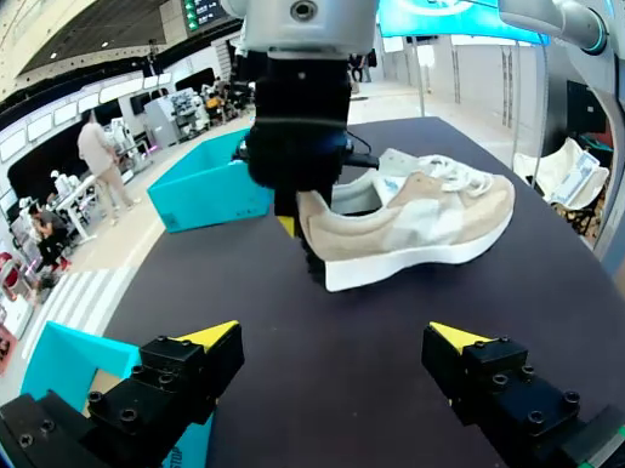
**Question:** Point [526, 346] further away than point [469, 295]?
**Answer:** no

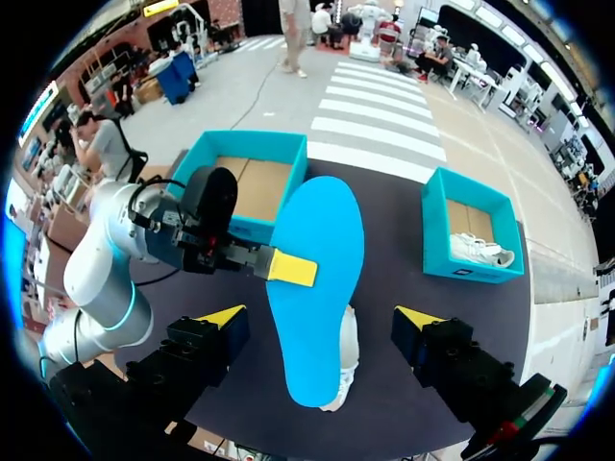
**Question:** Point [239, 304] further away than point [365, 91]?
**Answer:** no

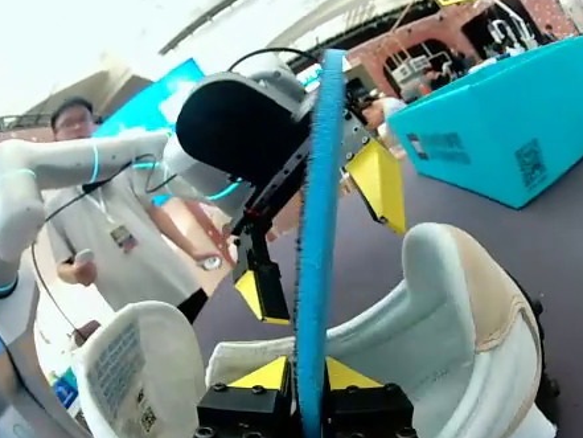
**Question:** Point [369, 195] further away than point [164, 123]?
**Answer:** no

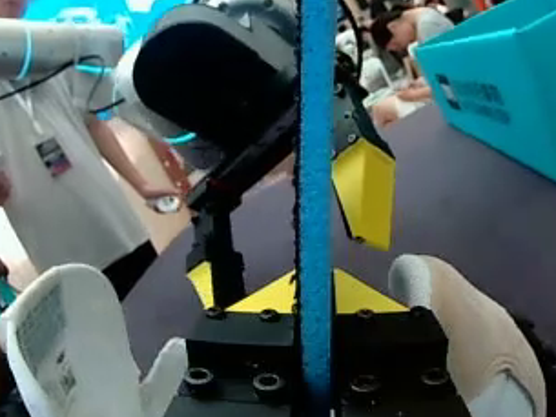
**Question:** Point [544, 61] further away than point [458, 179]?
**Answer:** no

